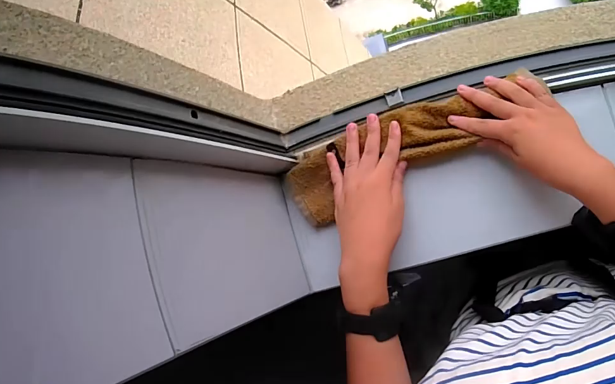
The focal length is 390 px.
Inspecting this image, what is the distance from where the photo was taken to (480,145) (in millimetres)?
389

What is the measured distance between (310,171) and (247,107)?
153 millimetres

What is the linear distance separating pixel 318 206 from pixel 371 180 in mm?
95

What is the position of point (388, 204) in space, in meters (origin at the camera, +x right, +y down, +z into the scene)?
(0.084, 0.013, 0.396)

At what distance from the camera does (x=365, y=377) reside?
0.369m

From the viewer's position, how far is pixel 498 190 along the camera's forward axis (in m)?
0.398

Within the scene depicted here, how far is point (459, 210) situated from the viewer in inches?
16.43

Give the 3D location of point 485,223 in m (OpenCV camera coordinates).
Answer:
(0.198, 0.033, 0.404)

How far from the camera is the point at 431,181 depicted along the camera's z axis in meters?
0.432

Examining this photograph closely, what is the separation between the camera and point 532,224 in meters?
0.380

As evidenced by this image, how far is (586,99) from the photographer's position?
0.359 metres

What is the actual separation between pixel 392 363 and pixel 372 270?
0.103 meters

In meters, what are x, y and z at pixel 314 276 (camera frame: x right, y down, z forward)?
(0.007, 0.110, 0.508)

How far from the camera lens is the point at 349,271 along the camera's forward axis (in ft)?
1.266

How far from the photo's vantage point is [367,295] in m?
0.374
